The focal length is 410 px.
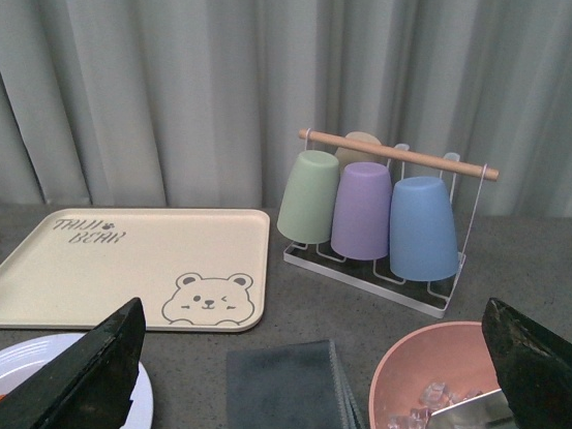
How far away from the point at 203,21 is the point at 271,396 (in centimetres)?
49.4

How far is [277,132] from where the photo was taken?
70.0 centimetres

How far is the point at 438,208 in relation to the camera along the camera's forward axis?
456 mm

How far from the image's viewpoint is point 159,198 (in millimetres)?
743

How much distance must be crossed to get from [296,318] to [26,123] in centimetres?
53.6

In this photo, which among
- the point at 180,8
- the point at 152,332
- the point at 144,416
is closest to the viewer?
the point at 144,416

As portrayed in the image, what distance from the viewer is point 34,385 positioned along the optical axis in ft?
0.225

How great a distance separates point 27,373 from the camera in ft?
1.338

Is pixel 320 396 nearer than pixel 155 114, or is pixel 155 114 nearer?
pixel 320 396

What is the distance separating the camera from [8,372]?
40.5cm

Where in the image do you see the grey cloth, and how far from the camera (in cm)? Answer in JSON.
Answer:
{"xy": [292, 398], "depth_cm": 40.4}

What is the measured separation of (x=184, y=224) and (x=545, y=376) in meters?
0.653

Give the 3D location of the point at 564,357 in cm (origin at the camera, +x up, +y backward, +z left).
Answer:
(-2.7, -7.9, -5.2)

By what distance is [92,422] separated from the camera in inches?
2.97

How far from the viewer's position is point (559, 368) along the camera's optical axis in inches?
3.08

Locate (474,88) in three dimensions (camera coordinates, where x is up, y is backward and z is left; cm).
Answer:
(20.1, -66.3, -29.9)

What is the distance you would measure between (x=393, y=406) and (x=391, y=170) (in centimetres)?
29.4

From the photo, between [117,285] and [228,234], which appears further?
[228,234]

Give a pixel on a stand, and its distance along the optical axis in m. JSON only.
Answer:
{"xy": [362, 281], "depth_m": 0.557}
